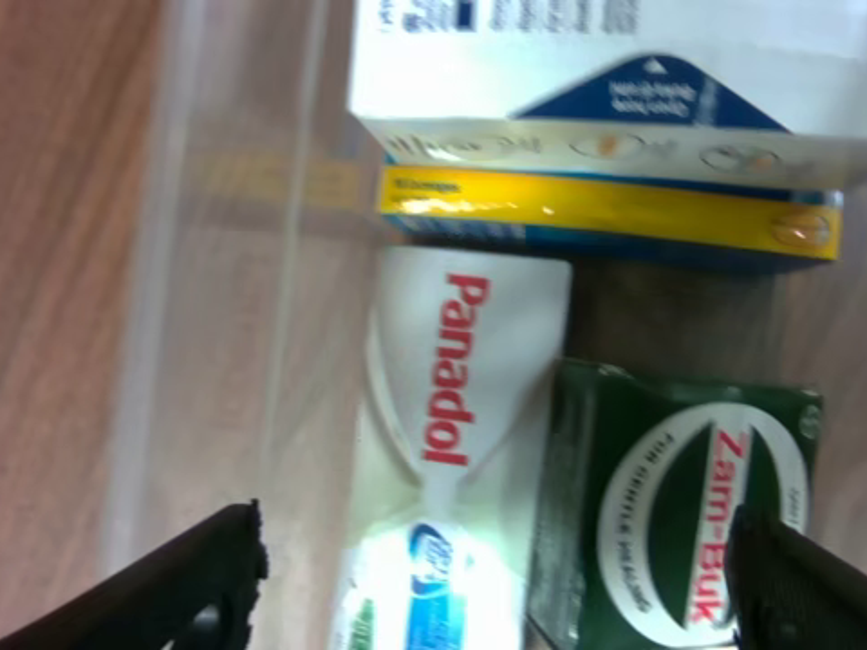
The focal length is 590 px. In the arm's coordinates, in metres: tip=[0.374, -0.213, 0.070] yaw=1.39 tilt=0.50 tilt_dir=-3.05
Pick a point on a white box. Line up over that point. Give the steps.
White box: at (775, 92)
Where the gripper would land: (518, 480)
Gap right in the image ≈ 0.046 m
Gap up in the image ≈ 0.072 m
Image right, in the arm's axes = (cos(yaw), sin(yaw)) = (cos(1.39), sin(1.39)) = (0.180, 0.984)
Image up, in the arm's axes = (-sin(yaw), cos(yaw)) = (-0.984, 0.180)
Move = gap right × image right + gap up × image up = 0.046 × (0.180, 0.984) + 0.072 × (-0.984, 0.180) = (-0.063, 0.058) m
Goal = tip + move = (0.374, -0.213) + (-0.063, 0.058) = (0.311, -0.155) m
Distance to move = √((-0.063)² + 0.058²) = 0.086 m
Lined up already (within 0.02 m)? 0.086 ≥ 0.02, so no
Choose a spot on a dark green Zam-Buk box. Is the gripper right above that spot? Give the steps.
Dark green Zam-Buk box: at (671, 450)
Where the gripper would land: (518, 480)
Gap right in the image ≈ 0.032 m
Gap up in the image ≈ 0.009 m
Image right, in the arm's axes = (cos(yaw), sin(yaw)) = (cos(1.39), sin(1.39)) = (0.180, 0.984)
Image up, in the arm's axes = (-sin(yaw), cos(yaw)) = (-0.984, 0.180)
Move = gap right × image right + gap up × image up = 0.032 × (0.180, 0.984) + 0.009 × (-0.984, 0.180) = (-0.003, 0.033) m
Goal = tip + move = (0.374, -0.213) + (-0.003, 0.033) = (0.371, -0.180) m
Distance to move = √((-0.003)² + 0.033²) = 0.033 m
Lined up (within 0.02 m)? 0.033 ≥ 0.02, so no
